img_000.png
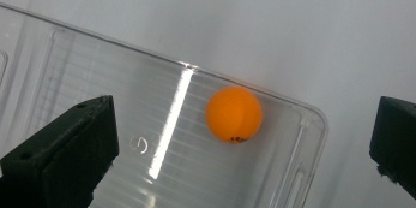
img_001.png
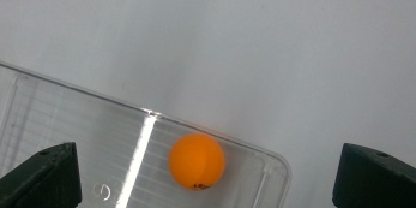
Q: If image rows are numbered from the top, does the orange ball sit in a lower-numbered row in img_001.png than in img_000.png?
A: No.
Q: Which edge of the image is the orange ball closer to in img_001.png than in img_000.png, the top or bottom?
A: Bottom.
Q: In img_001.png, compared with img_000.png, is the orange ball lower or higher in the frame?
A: Lower.
